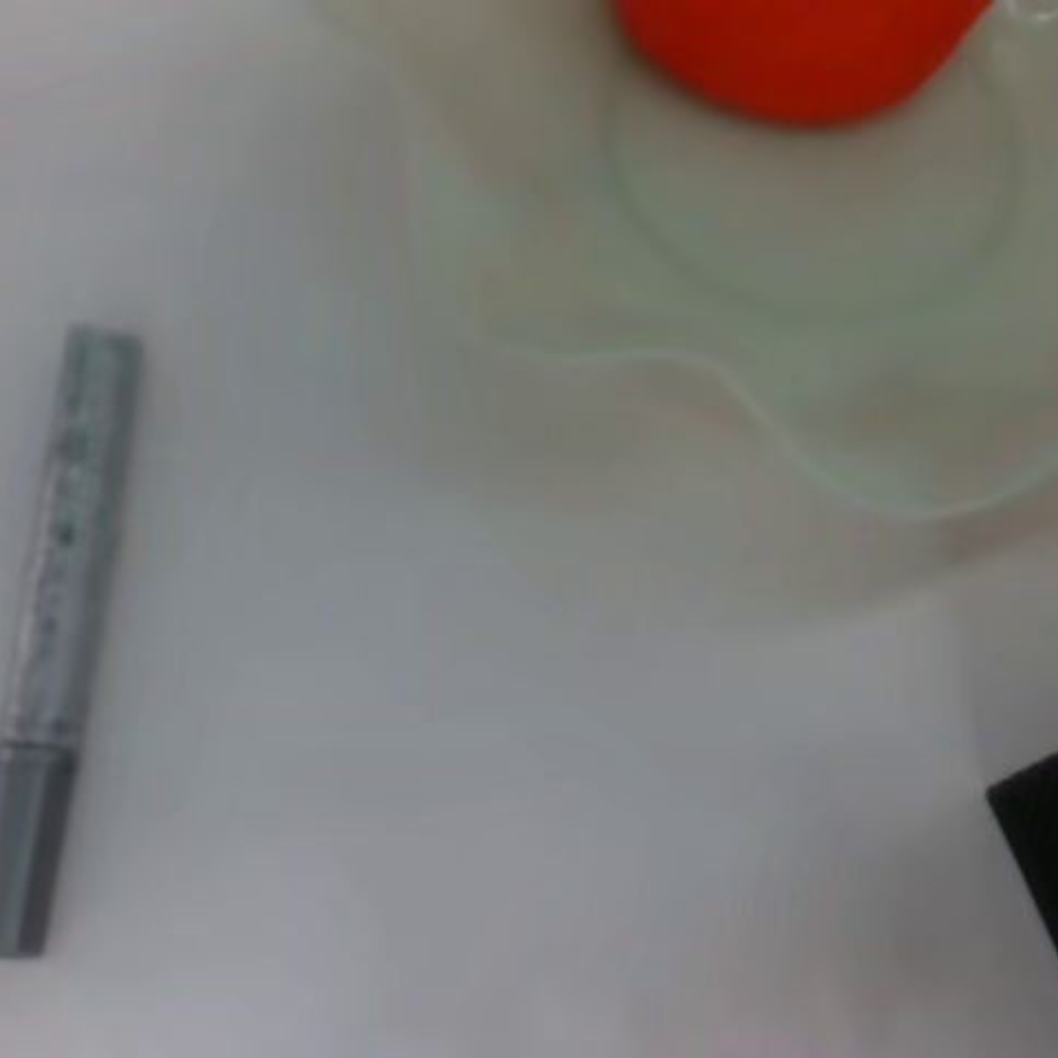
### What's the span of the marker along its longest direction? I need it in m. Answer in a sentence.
The length of the marker is about 0.111 m.

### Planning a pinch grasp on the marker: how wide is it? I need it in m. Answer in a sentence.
Measured across, the marker comes to 0.013 m.

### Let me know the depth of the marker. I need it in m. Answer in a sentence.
Seen from the camera, the marker lies at a depth of 0.223 m.

